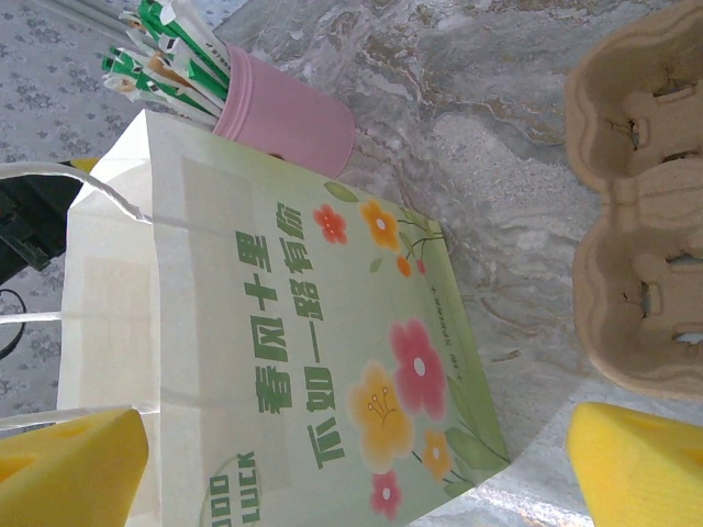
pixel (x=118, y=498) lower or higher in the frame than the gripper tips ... lower
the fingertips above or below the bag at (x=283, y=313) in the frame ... below
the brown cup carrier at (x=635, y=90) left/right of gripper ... right
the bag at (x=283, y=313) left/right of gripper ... left
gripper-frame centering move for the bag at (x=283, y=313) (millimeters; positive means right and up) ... -34, -38
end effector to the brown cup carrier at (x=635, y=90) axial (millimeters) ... 227
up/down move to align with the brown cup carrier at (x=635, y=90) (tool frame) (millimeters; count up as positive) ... 56
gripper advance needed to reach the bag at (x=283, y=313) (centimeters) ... 10.8
